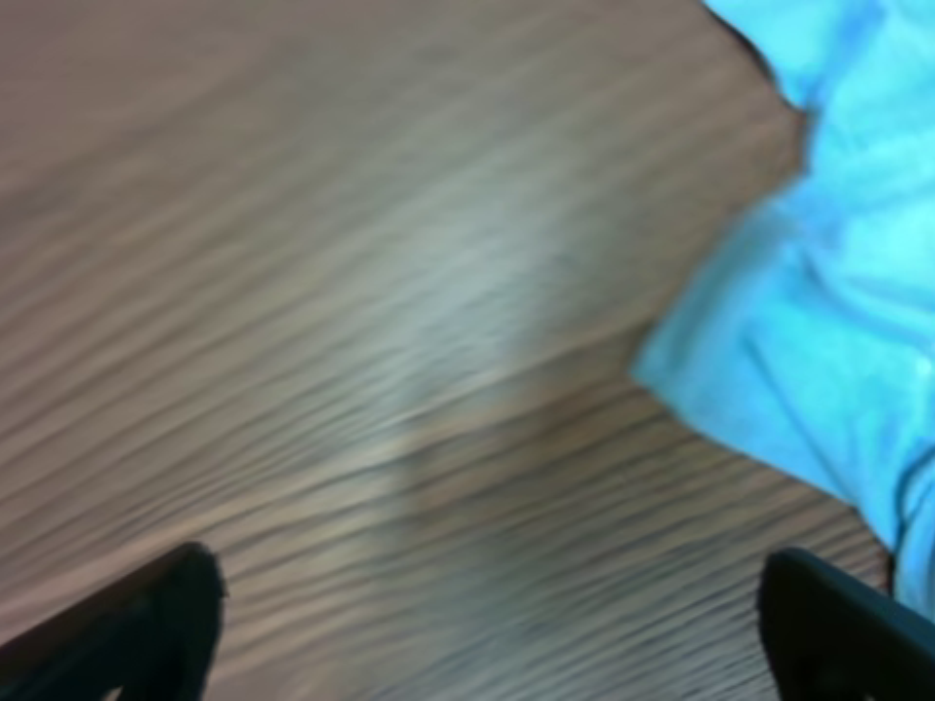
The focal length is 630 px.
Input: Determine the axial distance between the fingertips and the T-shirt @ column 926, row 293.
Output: roughly 9.4 cm
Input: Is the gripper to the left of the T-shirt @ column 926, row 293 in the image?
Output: yes
